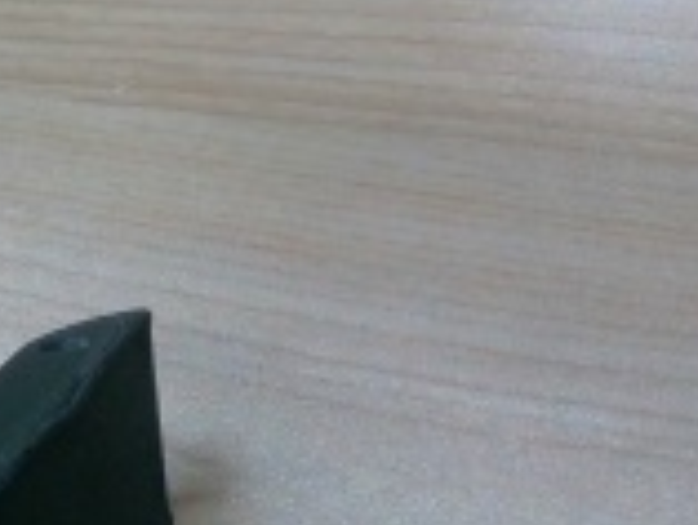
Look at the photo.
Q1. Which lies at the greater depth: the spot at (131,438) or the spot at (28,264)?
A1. The spot at (28,264) is the farther one.

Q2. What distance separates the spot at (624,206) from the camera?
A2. It's about 120 mm away.

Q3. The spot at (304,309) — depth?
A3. It's roughly 116 mm from the lens.

